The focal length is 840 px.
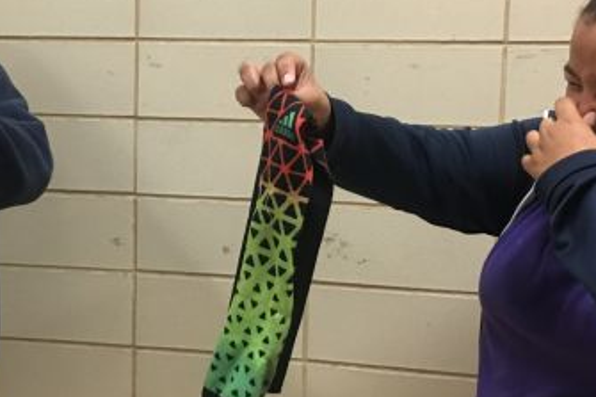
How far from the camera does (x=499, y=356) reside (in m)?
1.06

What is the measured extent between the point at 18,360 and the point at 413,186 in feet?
3.12

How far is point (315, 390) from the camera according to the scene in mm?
1599

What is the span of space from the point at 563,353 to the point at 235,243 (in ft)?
2.46

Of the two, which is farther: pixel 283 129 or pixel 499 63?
pixel 499 63

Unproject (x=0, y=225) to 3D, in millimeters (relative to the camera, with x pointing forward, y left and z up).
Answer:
(1634, 595, -53)

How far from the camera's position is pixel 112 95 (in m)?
1.58

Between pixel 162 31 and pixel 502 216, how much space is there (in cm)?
73

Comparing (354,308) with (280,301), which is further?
(354,308)

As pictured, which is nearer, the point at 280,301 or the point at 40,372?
the point at 280,301

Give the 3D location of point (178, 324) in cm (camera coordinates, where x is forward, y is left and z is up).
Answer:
(162, 23, -25)

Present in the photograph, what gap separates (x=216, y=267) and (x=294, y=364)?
0.24 m

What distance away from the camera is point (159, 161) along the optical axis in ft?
5.20

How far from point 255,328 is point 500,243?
0.35 meters

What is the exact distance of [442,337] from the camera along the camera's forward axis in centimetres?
155

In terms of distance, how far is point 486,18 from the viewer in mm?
1479

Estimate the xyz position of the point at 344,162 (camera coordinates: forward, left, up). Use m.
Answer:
(1.14, -0.06, 0.05)

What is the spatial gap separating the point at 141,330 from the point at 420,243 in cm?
57

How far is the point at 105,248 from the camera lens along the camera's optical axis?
162 cm

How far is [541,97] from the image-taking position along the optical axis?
1.49 m

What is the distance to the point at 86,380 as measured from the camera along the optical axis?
166cm
